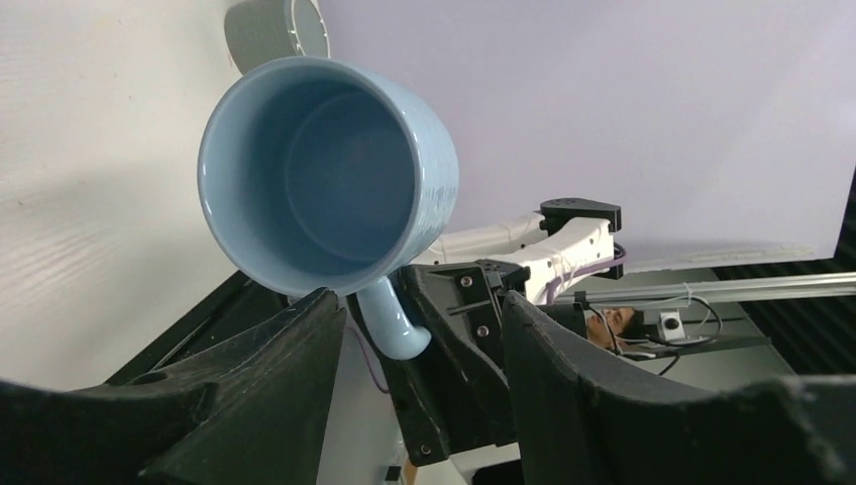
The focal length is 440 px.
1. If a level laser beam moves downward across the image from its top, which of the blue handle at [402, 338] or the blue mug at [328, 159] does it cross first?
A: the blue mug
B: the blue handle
A
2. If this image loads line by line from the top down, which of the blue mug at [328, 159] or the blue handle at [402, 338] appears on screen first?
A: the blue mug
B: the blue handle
A
